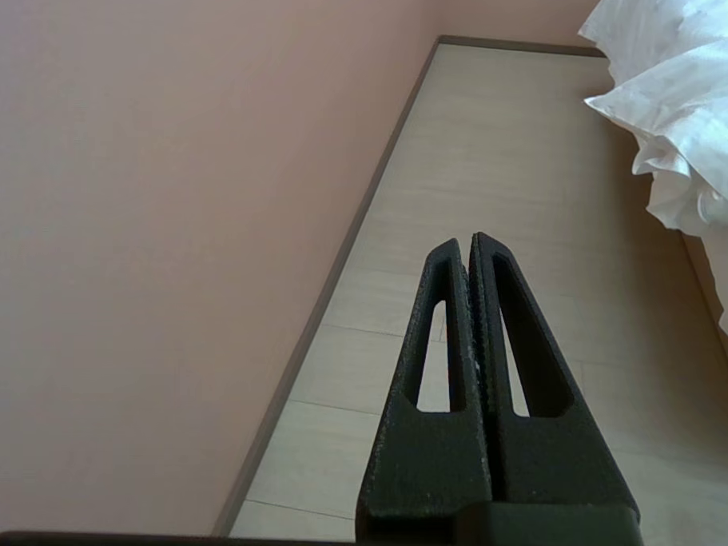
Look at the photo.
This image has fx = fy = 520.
### Depth to the point at (x=38, y=438), please.
Options: 90.4 centimetres | 21.8 centimetres | 44.4 centimetres | 10.7 centimetres
44.4 centimetres

### What is the Euclidean distance between the point at (x=11, y=192) and the point at (x=315, y=326)?
Options: 44.4 centimetres | 75.7 centimetres | 26.1 centimetres | 15.3 centimetres
75.7 centimetres

### What is the depth value of the point at (x=381, y=376)?
Options: 102.9 centimetres | 51.0 centimetres
102.9 centimetres

